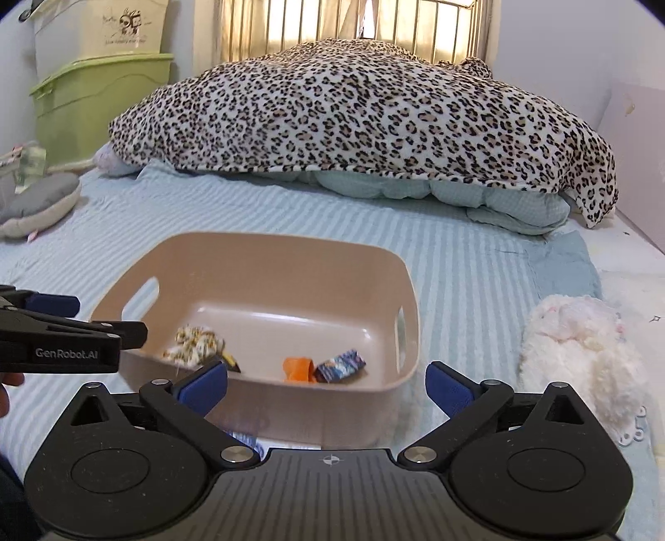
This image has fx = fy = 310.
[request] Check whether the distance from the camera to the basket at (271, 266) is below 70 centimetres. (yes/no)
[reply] yes
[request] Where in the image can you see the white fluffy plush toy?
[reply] (577, 357)
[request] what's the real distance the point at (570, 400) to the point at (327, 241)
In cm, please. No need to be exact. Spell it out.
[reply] thirty centimetres
